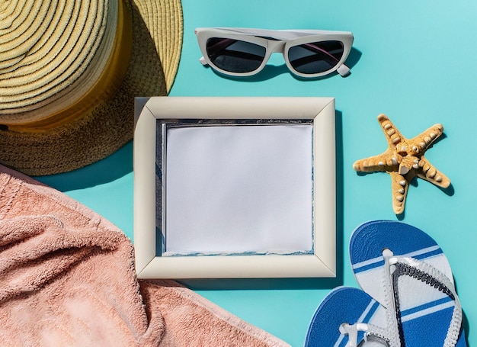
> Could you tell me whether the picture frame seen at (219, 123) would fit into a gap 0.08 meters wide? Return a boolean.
false
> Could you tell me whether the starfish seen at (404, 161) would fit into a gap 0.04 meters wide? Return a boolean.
false
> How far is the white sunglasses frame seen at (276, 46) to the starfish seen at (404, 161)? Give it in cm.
16.1 centimeters
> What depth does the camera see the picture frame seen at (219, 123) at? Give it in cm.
59.9 centimeters
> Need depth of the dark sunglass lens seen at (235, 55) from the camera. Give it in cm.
59.7 centimeters
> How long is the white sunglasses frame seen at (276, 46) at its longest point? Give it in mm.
140 millimeters
